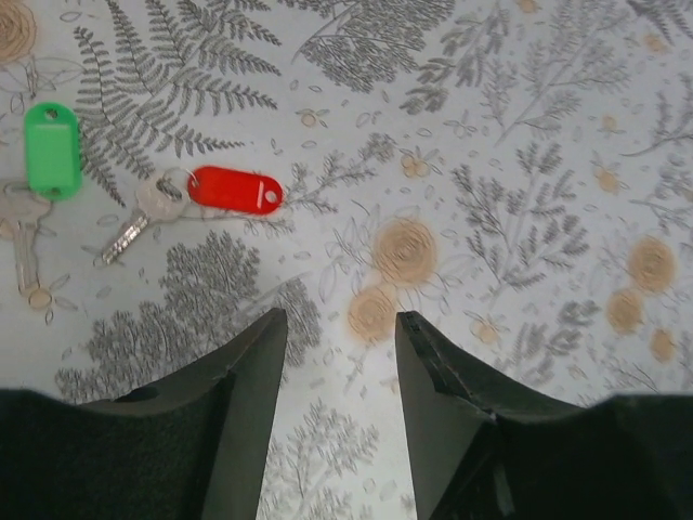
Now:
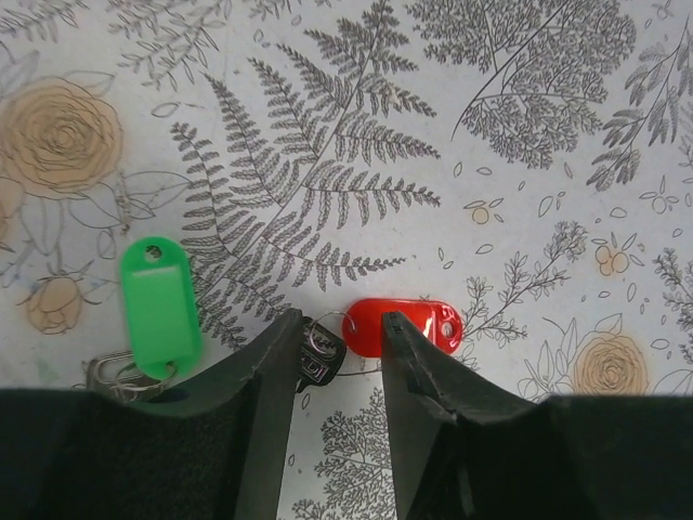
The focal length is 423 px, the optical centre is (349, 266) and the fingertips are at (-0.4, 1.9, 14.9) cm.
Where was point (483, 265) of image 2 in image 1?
[306, 156]
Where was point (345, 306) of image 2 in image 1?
[192, 169]
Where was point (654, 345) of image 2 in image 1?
[444, 233]
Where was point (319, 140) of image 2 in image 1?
[187, 52]
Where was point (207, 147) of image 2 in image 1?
[100, 47]
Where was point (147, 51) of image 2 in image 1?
out of view
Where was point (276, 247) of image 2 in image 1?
[145, 122]
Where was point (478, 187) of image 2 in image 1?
[308, 100]
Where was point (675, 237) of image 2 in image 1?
[470, 156]
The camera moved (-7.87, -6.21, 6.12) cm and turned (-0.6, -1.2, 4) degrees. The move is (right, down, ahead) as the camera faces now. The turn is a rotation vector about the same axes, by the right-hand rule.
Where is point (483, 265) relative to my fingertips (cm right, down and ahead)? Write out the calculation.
In image 1: (306, 156)
Lens distortion: small
With the camera's turn undone = (306, 156) rotated by (0.6, 1.2, -4) degrees = (307, 154)
Parallax in x = 307 - 483 = -176 px
Pixels from centre = 307 - 349 = -42 px
Depth = (focal length * move right - pixels from centre * move ahead) / parallax = (423 * (-7.87) - (-42) * 6.12) / (-176) = (-3329.01 - (-257.04)) / (-176) = -3071.97 / (-176) = 17.5 cm
Right of the camera = (x - centre x) * depth / focal length = (483 - 349) * 17.5 / 423 = 5.5 cm
Down from the camera = (y - centre y) * depth / focal length = (265 - 266) * 17.5 / 423 = 0.0 cm
Offset = (right, down, depth) - fingertips = (5.5, 0.0, 17.5) - (-0.4, 1.9, 14.9) = (5.9, -1.9, 2.6) cm
Between the fingers? no
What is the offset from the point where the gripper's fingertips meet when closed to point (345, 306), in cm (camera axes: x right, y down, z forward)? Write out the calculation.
In image 1: (192, 169)
Lens distortion: small
With the camera's turn undone = (192, 169) rotated by (0.6, 1.2, -4) degrees = (195, 176)
Parallax in x = 195 - 345 = -150 px
Pixels from centre = 195 - 349 = -154 px
Depth = (focal length * move right - pixels from centre * move ahead) / parallax = (423 * (-7.87) - (-154) * 6.12) / (-150) = (-3329.01 - (-942.48)) / (-150) = -2386.53 / (-150) = 15.9 cm
Right of the camera = (x - centre x) * depth / focal length = (345 - 349) * 15.9 / 423 = -0.2 cm
Down from the camera = (y - centre y) * depth / focal length = (306 - 266) * 15.9 / 423 = 1.5 cm
Offset = (right, down, depth) - fingertips = (-0.2, 1.5, 15.9) - (-0.4, 1.9, 14.9) = (0.2, -0.4, 1.0) cm
Between the fingers? maybe
